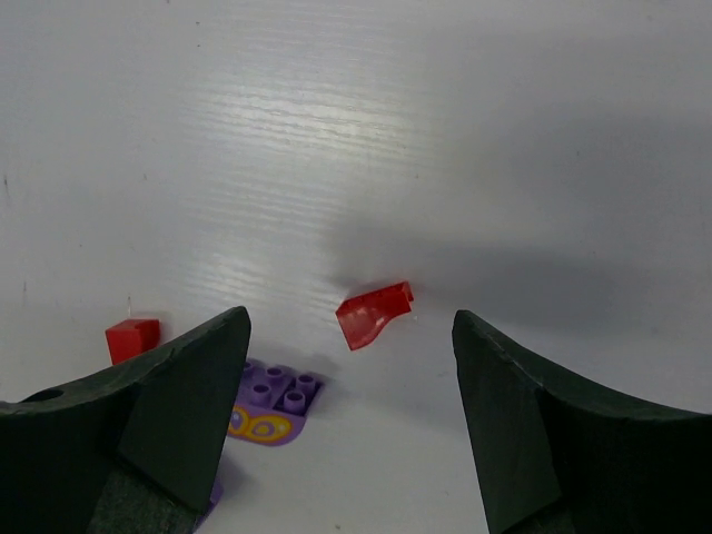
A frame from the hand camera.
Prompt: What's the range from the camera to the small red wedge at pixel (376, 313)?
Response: 7.4 inches

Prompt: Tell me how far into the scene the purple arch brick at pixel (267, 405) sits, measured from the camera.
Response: 7.6 inches

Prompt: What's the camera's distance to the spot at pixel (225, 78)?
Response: 7.3 inches

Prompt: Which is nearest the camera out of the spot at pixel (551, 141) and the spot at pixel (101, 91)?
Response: The spot at pixel (551, 141)

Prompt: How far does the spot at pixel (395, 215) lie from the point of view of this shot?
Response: 7.3 inches

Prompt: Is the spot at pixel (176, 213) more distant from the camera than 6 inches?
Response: Yes

